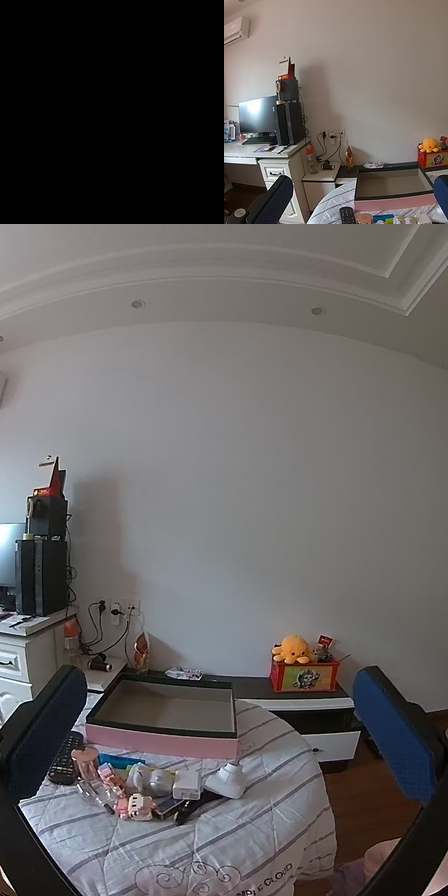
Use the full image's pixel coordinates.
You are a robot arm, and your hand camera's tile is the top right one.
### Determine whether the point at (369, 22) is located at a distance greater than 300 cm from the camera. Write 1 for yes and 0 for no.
0

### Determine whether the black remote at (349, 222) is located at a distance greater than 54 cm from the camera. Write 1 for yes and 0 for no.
0

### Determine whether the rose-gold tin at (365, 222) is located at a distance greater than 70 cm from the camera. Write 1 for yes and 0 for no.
0

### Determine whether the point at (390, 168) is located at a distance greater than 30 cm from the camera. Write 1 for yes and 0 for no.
1

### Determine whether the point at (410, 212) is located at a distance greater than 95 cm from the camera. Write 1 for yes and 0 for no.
0

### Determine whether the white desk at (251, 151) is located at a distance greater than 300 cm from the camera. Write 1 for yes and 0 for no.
0

